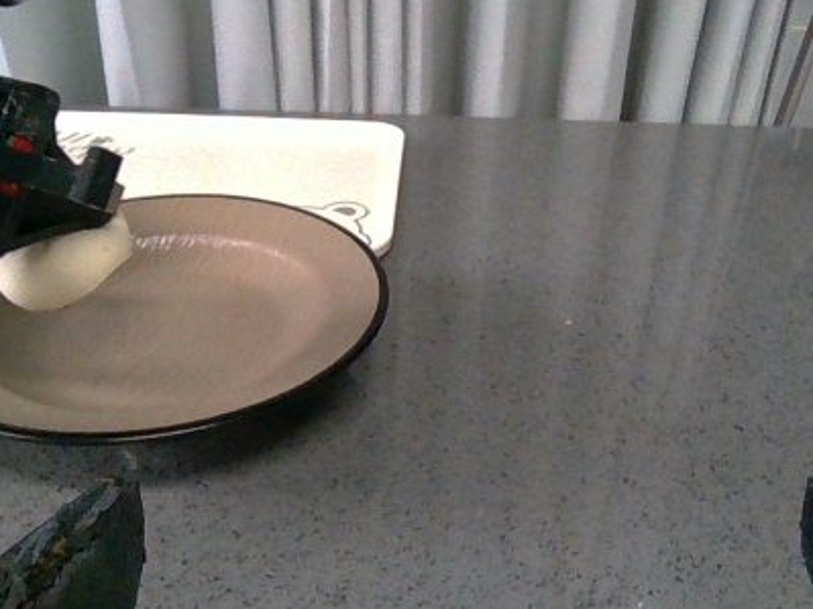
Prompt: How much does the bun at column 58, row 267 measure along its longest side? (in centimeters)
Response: 5.9

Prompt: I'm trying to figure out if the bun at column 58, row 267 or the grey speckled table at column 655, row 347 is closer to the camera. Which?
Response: bun

